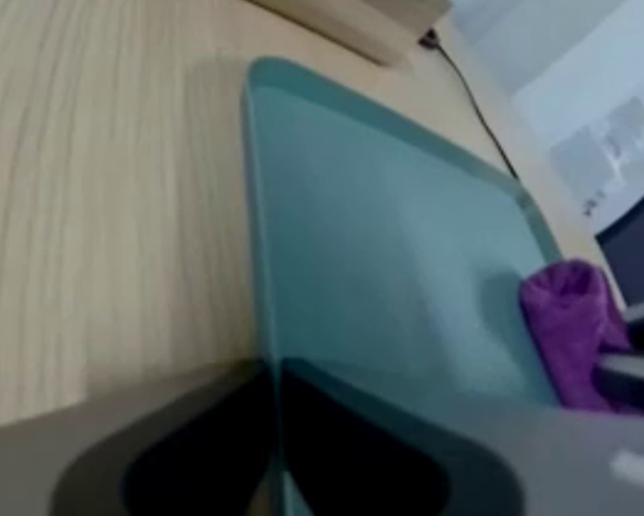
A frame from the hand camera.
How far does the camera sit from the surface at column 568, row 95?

Approximately 98.8 cm

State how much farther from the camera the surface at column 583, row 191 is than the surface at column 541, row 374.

Approximately 113.1 cm

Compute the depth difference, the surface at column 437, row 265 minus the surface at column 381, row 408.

Approximately 11.9 cm

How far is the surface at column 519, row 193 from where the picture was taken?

Approximately 34.9 cm

